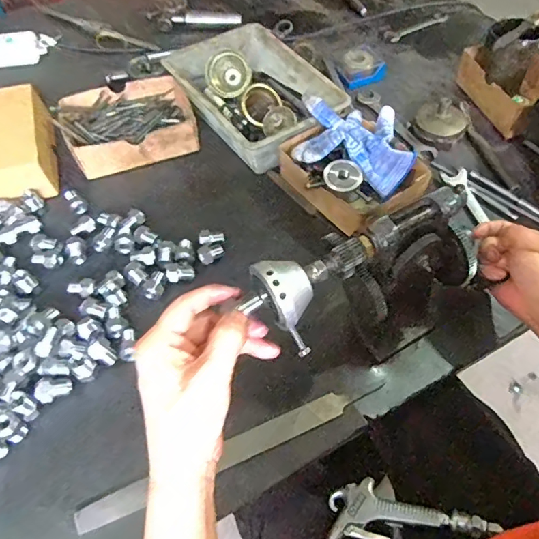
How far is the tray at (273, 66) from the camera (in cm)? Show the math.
Endpoints: (178, 49), (271, 169)
True span ≈ 22.4 cm
Span in the image = sqrt((271 - 178)^2 + (169 - 49)^2) = 152 px
Focal length ≈ 460 px
Depth = focal length * true span / span in the image = 460 * 22.4 / 152 = 67.8 cm
